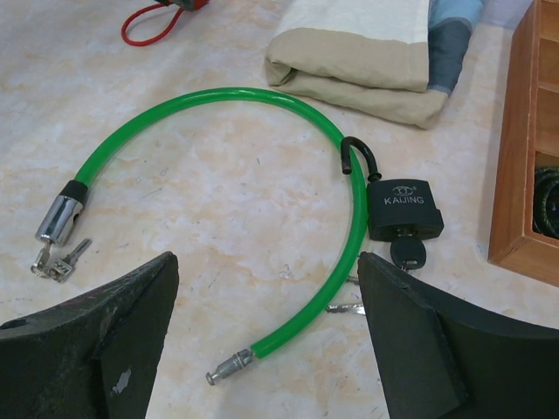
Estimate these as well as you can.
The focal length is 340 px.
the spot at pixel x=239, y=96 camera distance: 377 millimeters
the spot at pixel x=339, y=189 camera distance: 318 millimeters
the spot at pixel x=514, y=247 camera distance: 253 millimeters
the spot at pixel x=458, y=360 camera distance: 71 millimeters
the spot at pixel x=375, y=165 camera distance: 317 millimeters
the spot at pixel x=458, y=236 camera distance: 292 millimeters
